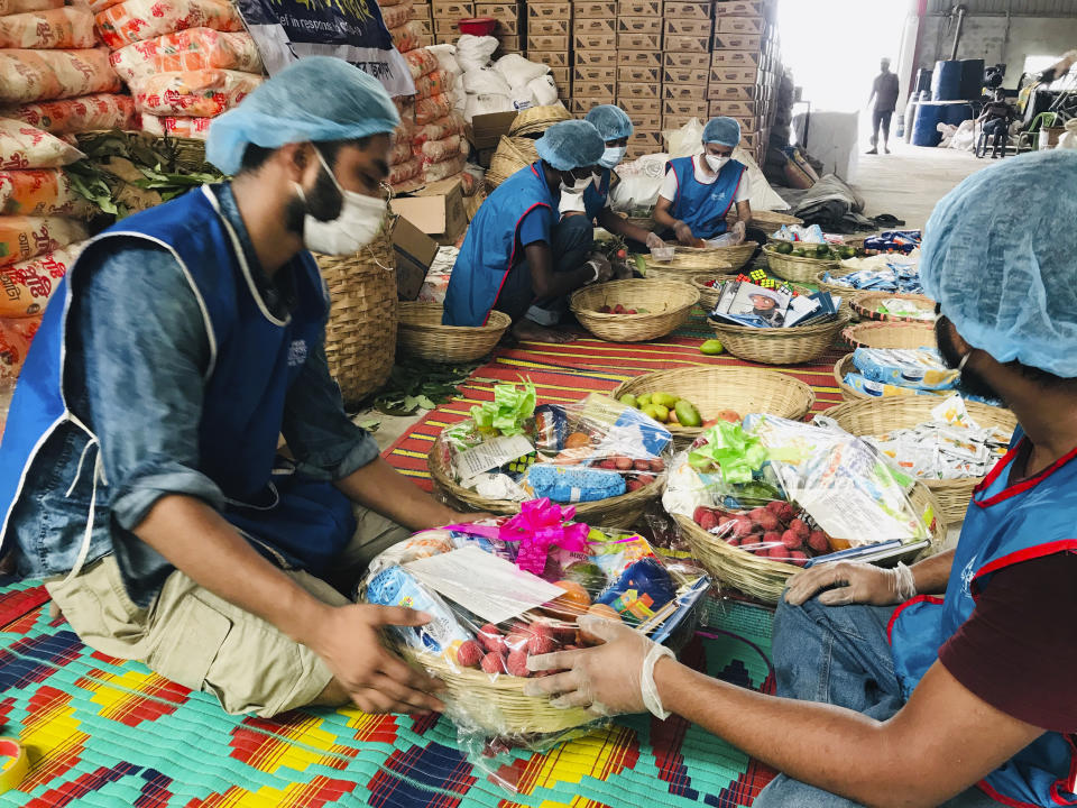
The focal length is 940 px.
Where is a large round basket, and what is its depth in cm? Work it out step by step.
Position in the image: (779, 572)
Edges: (705, 566), (945, 523)
Apparent size = √((945 - 705)² + (566 - 523)²) = 244 px
Real size ≈ 35.8 cm
Distance = focal length · real size / apparent size = 940 · 35.8 / 244 = 137.9 cm
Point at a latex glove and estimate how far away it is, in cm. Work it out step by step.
Position in the image: (601, 671)
Edges: (524, 686), (671, 654)
Apparent size = √((671 - 524)² + (686 - 654)²) = 150 px
Real size ≈ 17.2 cm
Distance = focal length · real size / apparent size = 940 · 17.2 / 150 = 107.8 cm
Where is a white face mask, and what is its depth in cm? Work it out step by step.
Position in the image: (346, 223)
Edges: (307, 248), (376, 198)
Apparent size = √((376 - 307)² + (248 - 198)²) = 85 px
Real size ≈ 10.8 cm
Distance = focal length · real size / apparent size = 940 · 10.8 / 85 = 119.4 cm
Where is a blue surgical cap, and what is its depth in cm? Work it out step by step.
Position in the image: (302, 110)
Edges: (208, 139), (383, 88)
Apparent size = √((383 - 208)² + (139 - 88)²) = 182 px
Real size ≈ 22.0 cm
Distance = focal length · real size / apparent size = 940 · 22.0 / 182 = 113.6 cm
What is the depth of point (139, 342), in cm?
106.7
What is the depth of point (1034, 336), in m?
0.840
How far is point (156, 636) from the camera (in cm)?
125.4
